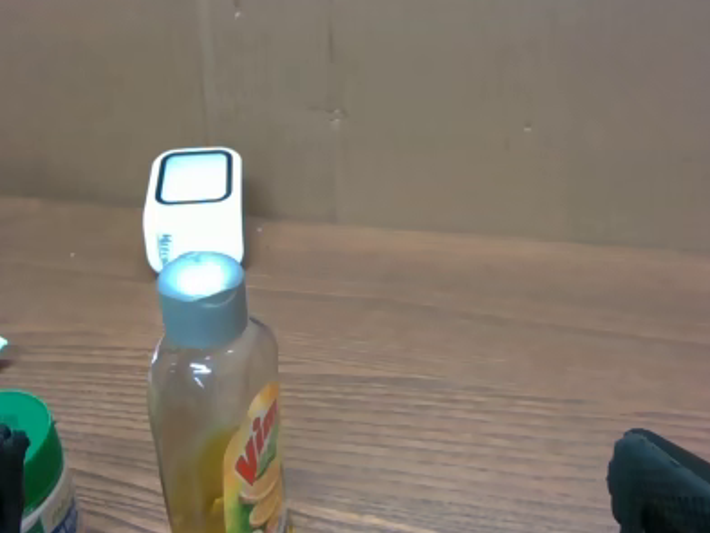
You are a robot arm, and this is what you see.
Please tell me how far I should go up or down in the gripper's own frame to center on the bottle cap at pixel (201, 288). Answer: 3 centimeters down.
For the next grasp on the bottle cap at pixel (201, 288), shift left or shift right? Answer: Left.
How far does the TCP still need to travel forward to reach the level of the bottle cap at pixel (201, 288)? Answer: 11 centimeters.
